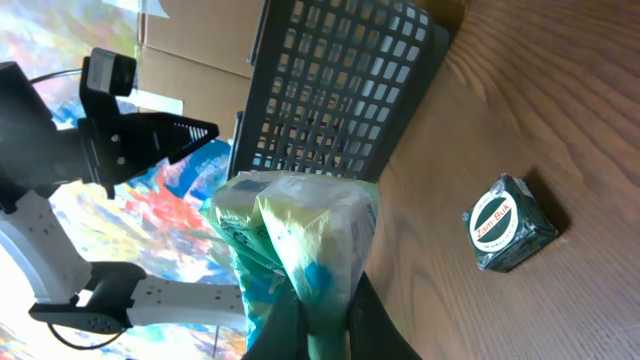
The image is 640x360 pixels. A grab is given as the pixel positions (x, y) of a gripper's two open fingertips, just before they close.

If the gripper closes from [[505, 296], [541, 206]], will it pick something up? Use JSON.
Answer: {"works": false, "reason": "finger_hits_object"}

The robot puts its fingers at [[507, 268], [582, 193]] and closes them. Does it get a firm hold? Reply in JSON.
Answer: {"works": false, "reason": "finger_hits_object"}

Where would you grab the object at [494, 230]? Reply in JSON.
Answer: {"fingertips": [[491, 277], [562, 222]]}

